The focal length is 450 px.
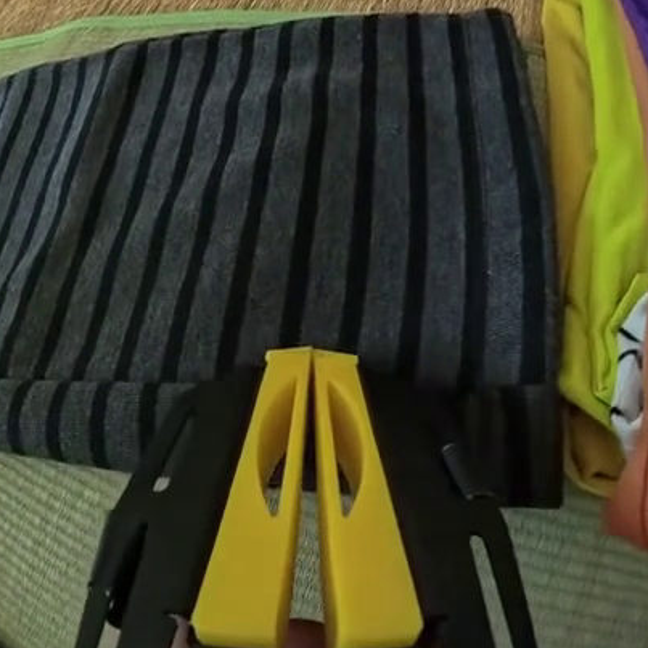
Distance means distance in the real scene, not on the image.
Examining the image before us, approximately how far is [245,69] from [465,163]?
14.5cm

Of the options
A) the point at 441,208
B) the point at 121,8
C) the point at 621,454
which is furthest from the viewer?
the point at 121,8

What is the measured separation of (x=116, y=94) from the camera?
263 millimetres

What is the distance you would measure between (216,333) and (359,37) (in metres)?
0.19

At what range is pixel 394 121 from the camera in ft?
0.72

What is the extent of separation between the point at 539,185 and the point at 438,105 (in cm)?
7.2

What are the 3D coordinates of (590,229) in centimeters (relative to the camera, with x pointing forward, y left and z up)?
(17.3, -11.3, 4.2)

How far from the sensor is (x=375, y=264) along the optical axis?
198mm

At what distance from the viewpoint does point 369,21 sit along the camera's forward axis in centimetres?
24.2

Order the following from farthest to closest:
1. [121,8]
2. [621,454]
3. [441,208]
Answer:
[121,8] > [441,208] > [621,454]

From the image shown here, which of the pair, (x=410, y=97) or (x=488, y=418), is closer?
(x=488, y=418)

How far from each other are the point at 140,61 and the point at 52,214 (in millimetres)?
121

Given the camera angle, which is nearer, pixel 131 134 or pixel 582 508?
pixel 582 508

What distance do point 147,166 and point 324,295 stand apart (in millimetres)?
136

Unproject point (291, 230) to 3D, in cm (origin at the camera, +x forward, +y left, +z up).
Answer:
(21.0, 1.5, 4.4)

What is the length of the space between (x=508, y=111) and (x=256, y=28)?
166 mm

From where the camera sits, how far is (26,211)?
249 mm

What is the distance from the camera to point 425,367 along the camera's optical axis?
178 mm

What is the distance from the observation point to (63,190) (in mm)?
247

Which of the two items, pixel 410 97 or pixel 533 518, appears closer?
pixel 533 518

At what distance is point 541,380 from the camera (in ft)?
0.51

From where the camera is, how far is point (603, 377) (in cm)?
14.3

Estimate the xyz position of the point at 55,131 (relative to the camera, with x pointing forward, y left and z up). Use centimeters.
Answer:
(26.6, 18.3, 13.7)
